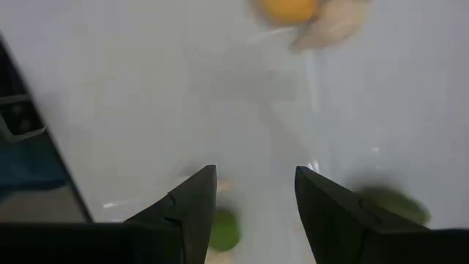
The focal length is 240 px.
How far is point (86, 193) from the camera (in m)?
0.315
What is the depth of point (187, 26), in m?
0.245
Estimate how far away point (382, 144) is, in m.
0.269
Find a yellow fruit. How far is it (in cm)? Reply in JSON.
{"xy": [287, 11], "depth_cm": 19.8}
